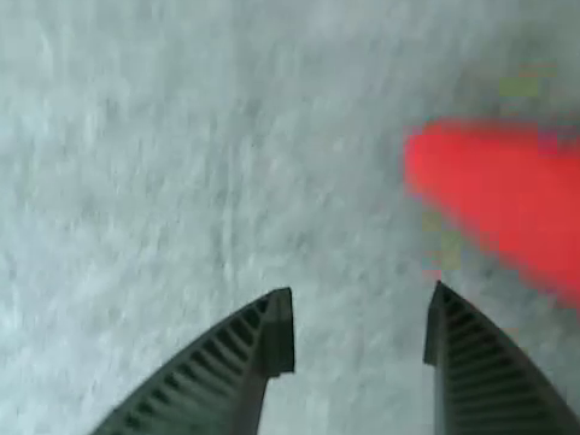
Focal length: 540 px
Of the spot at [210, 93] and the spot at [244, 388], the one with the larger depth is the spot at [210, 93].
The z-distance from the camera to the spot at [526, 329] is 241 millimeters.
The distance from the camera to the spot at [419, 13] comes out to 249 millimeters.
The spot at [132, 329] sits 271 millimeters from the camera.
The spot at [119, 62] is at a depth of 272 millimeters.
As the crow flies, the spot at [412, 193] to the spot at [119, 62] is 156 millimeters.
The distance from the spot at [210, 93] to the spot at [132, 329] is 121 millimeters.
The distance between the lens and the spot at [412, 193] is 250 millimeters.
